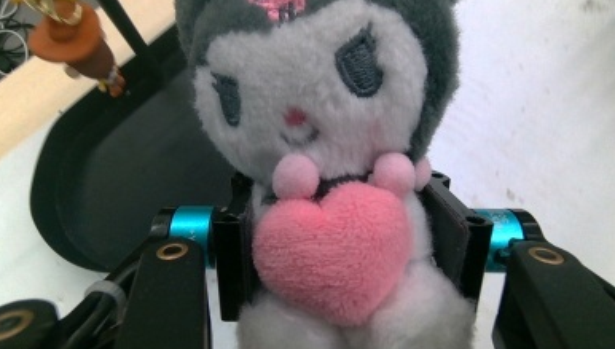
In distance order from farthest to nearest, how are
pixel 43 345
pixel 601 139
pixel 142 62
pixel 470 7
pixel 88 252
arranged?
pixel 470 7 > pixel 601 139 > pixel 142 62 > pixel 88 252 > pixel 43 345

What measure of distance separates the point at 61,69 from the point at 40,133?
7.8 cm

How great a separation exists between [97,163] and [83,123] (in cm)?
3.6

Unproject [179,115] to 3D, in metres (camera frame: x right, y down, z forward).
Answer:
(-0.114, -0.052, 0.306)

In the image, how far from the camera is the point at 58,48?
0.19 m

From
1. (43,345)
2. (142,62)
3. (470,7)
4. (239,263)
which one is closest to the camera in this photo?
(43,345)

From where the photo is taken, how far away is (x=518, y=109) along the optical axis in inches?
12.55

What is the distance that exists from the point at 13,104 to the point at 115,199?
0.16 meters

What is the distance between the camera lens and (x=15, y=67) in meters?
1.01

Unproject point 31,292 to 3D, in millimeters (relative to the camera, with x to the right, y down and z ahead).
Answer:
(-216, 92, 265)

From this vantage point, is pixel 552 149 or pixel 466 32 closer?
pixel 552 149

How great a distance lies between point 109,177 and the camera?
0.29 metres

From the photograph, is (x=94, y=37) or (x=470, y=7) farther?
(x=470, y=7)

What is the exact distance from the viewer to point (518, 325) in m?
0.07

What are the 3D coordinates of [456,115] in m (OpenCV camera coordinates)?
(0.135, -0.053, 0.315)

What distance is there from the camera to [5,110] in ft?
1.07

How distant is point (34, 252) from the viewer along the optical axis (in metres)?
0.27

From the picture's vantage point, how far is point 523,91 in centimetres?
32.4

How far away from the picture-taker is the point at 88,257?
262 mm

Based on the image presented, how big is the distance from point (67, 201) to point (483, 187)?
1.147 feet

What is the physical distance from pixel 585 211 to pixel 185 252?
0.34 metres

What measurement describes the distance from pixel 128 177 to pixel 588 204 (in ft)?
1.28

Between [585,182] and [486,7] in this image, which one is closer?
[585,182]
